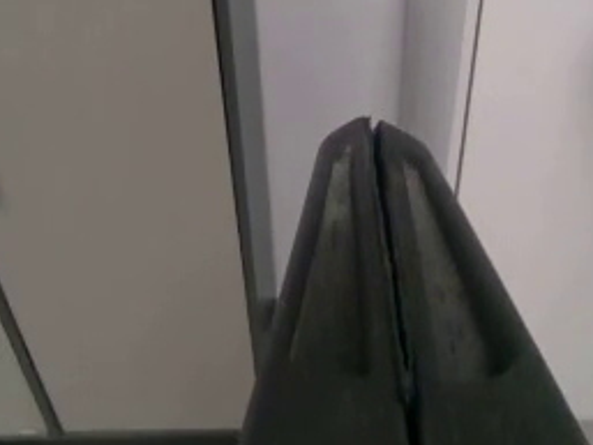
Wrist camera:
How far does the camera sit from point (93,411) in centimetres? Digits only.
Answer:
102.0
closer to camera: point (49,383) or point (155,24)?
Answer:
point (155,24)
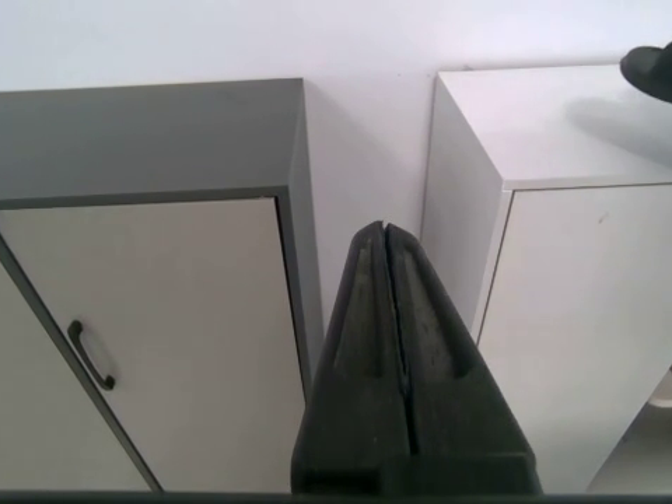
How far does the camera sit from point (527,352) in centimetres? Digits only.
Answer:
58.3
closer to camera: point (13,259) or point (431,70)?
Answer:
point (13,259)
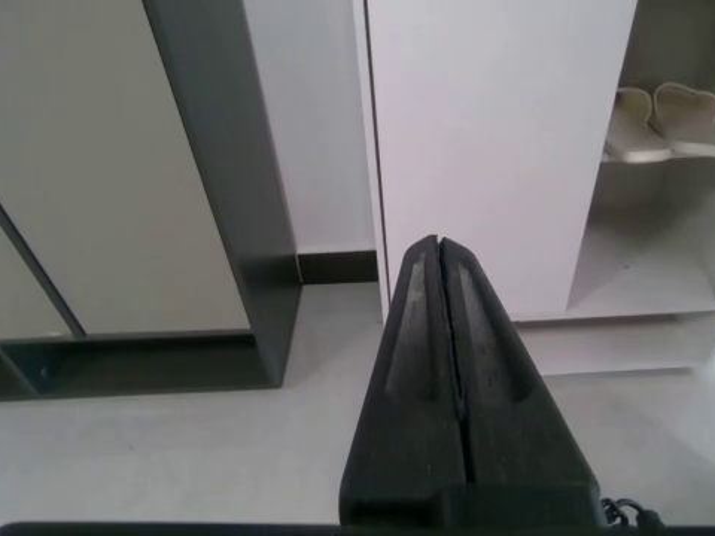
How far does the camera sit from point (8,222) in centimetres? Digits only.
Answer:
69.0
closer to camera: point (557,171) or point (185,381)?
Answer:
point (557,171)
